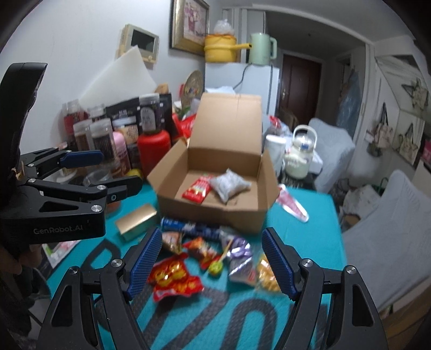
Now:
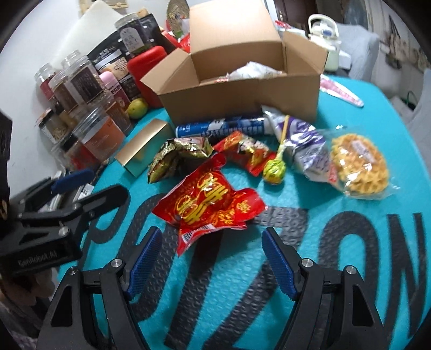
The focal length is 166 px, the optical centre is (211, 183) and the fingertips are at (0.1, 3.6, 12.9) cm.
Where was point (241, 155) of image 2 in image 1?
[198, 254]
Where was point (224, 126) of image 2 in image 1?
[193, 229]
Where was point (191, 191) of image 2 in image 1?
[165, 269]
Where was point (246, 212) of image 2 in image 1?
[193, 288]
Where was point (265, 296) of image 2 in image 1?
[195, 332]
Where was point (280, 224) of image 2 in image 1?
[211, 298]
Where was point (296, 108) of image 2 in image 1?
[244, 228]
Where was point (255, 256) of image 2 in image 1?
[194, 310]
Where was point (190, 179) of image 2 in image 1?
[166, 262]
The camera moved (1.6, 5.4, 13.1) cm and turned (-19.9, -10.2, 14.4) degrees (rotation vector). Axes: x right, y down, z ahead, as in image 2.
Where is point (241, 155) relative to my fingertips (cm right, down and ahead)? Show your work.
In image 1: (198, 254)
Lens distortion: too large to triangulate
Depth by eye ≈ 18.2 cm
Right of the camera = (x − centre x) × depth / focal length = (241 − 211) × 18.2 / 166 = 3.3 cm
Down from the camera = (y − centre y) × depth / focal length = (155 − 183) × 18.2 / 166 = -3.1 cm
From the fingertips = (right, down, depth) − fingertips = (3.3, -3.1, 18.2) − (0.1, 3.6, 12.9) = (3.2, -6.7, 5.3) cm
Is that point where the fingertips would close? no
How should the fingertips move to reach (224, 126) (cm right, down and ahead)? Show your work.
In image 1: (193, 229)
Lens distortion: too large to triangulate
Depth by eye ≈ 21.8 cm
Right of the camera ≈ 1.7 cm
Down from the camera ≈ -7.9 cm
From the fingertips = (right, down, depth) − fingertips = (1.7, -7.9, 21.8) − (0.1, 3.6, 12.9) = (1.6, -11.5, 8.9) cm
Is that point where the fingertips would close? no
